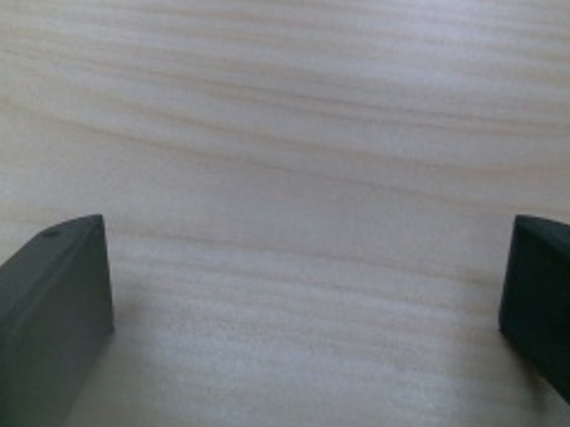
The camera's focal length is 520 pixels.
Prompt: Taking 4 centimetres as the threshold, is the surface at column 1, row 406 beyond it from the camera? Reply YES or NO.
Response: YES

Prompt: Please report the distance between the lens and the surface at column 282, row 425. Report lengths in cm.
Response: 10.7 centimetres

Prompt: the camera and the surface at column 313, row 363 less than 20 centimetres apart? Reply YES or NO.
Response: YES

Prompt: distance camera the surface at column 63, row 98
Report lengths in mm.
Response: 143 millimetres

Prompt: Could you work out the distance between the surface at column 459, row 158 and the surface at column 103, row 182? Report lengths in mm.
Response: 94 millimetres

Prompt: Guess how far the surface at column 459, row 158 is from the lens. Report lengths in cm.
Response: 14.0 centimetres

